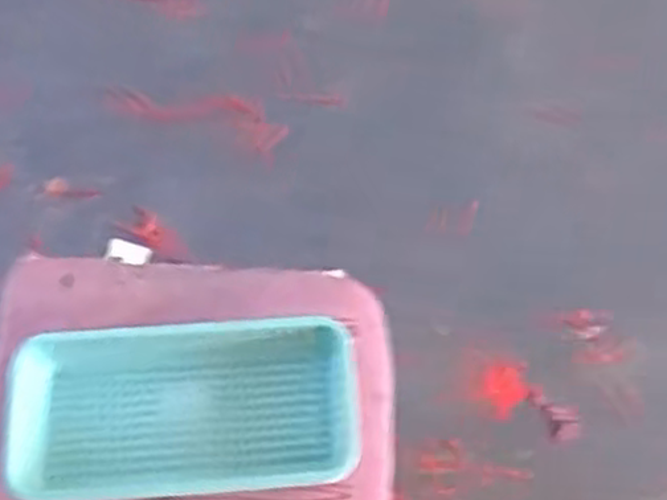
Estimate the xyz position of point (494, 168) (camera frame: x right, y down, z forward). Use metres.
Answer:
(0.201, -0.102, 1.164)

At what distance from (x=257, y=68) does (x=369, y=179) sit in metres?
0.24

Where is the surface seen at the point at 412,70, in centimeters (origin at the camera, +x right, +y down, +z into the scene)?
(10.7, -24.3, 125.1)

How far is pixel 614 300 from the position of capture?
111.8cm

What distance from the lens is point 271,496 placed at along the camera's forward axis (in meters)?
0.77

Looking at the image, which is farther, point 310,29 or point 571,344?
point 310,29

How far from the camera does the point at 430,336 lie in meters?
1.11

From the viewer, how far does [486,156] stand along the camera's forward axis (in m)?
1.16

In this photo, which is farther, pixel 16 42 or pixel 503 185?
pixel 16 42

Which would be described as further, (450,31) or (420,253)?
(450,31)

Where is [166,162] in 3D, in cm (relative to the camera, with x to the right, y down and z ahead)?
(-21.0, -11.1, 117.5)

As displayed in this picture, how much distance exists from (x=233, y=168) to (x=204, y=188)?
44mm

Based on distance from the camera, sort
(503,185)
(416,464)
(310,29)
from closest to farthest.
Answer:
(416,464) < (503,185) < (310,29)

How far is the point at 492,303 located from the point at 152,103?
1.683ft

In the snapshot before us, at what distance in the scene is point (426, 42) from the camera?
1264 millimetres

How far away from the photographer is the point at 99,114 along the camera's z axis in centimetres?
123.0

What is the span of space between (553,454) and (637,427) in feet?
0.33

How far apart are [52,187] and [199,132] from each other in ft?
0.64

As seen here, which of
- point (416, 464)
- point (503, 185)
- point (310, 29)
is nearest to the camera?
point (416, 464)

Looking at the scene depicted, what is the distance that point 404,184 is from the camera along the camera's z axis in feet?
3.79

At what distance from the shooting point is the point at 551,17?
1.25 metres

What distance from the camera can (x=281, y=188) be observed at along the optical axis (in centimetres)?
116.0

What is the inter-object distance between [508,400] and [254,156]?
16.72 inches
